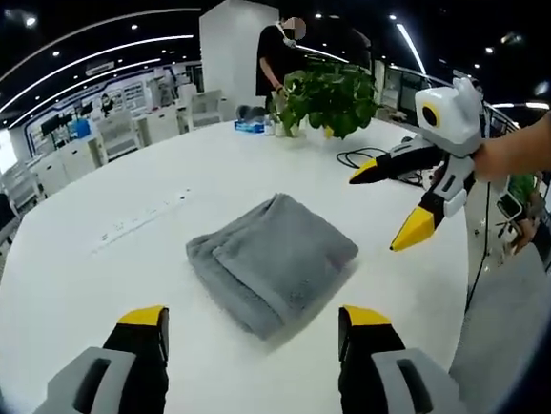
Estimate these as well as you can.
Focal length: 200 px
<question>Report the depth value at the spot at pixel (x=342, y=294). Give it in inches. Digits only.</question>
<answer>9.7</answer>
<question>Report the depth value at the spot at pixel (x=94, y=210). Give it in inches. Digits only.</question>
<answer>15.3</answer>
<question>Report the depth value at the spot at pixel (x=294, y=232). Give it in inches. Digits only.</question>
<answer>11.0</answer>
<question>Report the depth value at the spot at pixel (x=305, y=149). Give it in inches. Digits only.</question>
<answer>27.0</answer>
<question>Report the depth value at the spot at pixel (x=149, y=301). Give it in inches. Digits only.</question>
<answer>8.6</answer>
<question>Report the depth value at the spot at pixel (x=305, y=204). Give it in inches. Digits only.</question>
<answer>16.2</answer>
